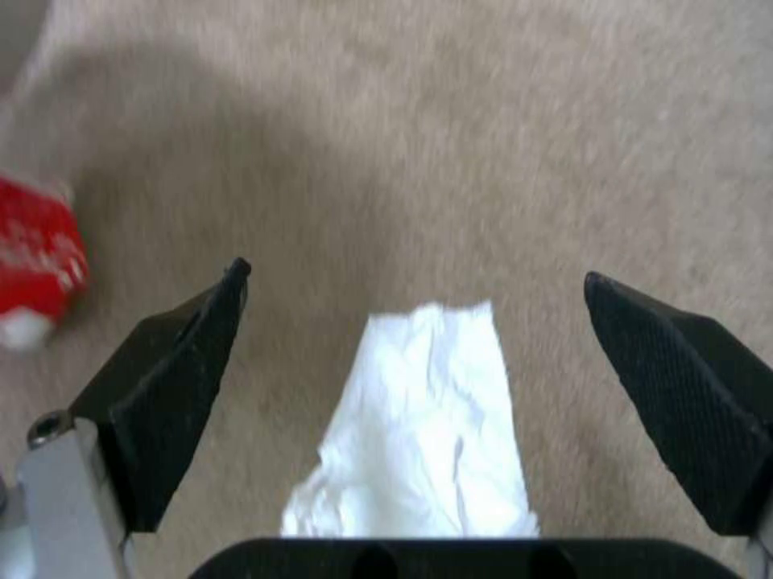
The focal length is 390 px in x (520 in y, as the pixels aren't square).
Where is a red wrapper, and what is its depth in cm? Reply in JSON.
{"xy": [36, 260], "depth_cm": 21.6}
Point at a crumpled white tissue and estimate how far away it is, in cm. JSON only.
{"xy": [419, 434], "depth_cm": 17.9}
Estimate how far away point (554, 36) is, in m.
0.313
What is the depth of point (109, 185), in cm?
25.6
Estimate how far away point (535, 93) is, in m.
0.283
